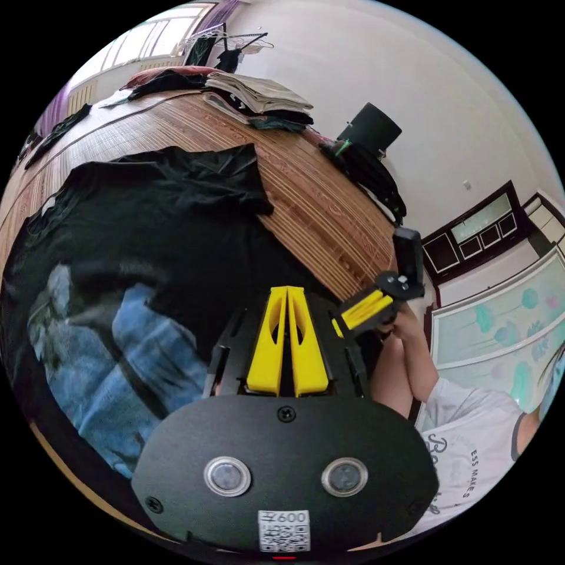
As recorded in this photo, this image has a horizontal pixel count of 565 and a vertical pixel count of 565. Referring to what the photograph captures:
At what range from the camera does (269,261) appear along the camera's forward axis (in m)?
0.33

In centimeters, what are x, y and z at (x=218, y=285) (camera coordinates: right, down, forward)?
(-11.5, -0.6, 26.5)

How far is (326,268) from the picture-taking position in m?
0.40

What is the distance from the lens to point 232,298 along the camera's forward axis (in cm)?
26.8

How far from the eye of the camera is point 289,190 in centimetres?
42.8

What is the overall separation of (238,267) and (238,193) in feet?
0.60

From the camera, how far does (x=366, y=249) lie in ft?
1.58

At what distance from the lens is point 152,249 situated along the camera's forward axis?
22.8 centimetres

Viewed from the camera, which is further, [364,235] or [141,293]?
[364,235]

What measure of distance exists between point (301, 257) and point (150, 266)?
0.30m

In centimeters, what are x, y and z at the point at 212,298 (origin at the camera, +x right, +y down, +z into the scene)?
(-12.1, 1.6, 25.2)

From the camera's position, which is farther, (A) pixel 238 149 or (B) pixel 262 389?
(A) pixel 238 149

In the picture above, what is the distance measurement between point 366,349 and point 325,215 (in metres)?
0.38

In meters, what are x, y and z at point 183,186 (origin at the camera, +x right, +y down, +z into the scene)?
(-0.233, -0.229, 0.291)

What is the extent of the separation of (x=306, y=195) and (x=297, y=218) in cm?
10.3

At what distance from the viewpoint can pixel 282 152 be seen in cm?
48.0

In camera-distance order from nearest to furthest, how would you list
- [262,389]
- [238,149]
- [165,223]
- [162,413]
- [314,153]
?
[262,389]
[162,413]
[165,223]
[238,149]
[314,153]

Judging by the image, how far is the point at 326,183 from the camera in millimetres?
520

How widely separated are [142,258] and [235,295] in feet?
0.58

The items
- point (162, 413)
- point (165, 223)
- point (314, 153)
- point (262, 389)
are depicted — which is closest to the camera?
point (262, 389)

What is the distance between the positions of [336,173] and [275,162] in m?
0.33

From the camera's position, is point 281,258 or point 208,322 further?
point 281,258

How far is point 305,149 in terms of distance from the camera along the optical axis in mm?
594
